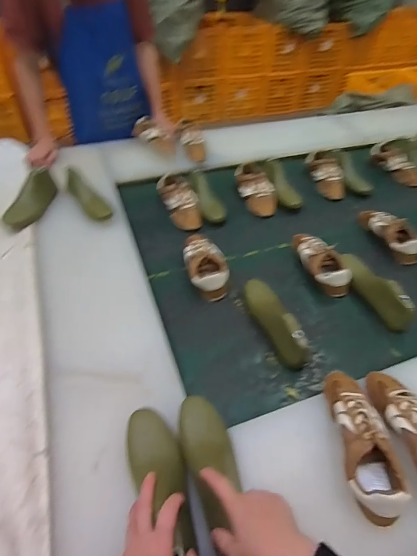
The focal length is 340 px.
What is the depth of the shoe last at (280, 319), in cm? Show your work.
Opposite edges: (248, 280), (304, 365)
Real size across the line of sight ≈ 22.1 cm
Apparent size = √((304 − 248)² + (365 − 280)²) = 102 px
Distance = focal length × real size ÷ apparent size = 340 × 22.1 ÷ 102 = 73.7 cm
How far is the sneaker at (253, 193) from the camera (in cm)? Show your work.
Opposite edges: (241, 164), (272, 216)
Real size across the line of sight ≈ 19.2 cm
Apparent size = √((272 − 241)² + (216 − 164)²) = 61 px
Distance = focal length × real size ÷ apparent size = 340 × 19.2 ÷ 61 = 107.0 cm
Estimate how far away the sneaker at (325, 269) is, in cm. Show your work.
Opposite edges: (297, 234), (346, 294)
Real size across the line of sight ≈ 19.9 cm
Apparent size = √((346 − 297)² + (294 − 234)²) = 77 px
Distance = focal length × real size ÷ apparent size = 340 × 19.9 ÷ 77 = 87.9 cm
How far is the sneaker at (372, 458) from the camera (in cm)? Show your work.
Opposite edges: (337, 371), (390, 525)
Real size across the line of sight ≈ 25.3 cm
Apparent size = √((390 − 337)² + (525 − 371)²) = 163 px
Distance = focal length × real size ÷ apparent size = 340 × 25.3 ÷ 163 = 52.8 cm
